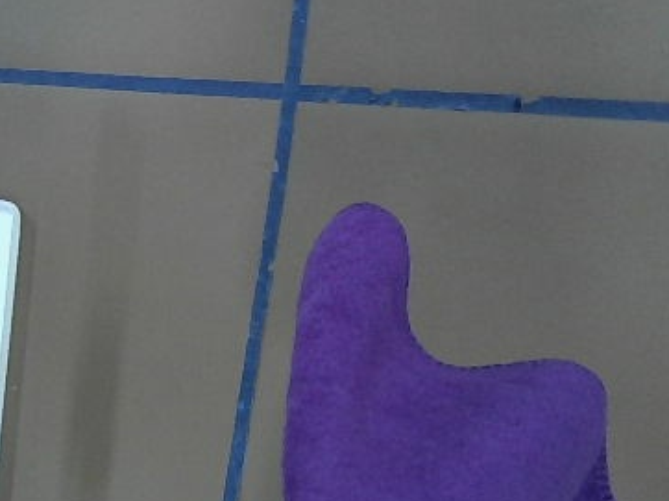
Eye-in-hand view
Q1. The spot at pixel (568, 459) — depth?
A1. 20.3cm

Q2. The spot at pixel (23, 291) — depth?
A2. 54.7cm

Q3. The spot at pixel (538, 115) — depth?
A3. 46.5cm

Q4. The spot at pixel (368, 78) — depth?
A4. 49.2cm

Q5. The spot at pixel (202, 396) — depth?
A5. 50.7cm

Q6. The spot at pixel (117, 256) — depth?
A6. 52.9cm

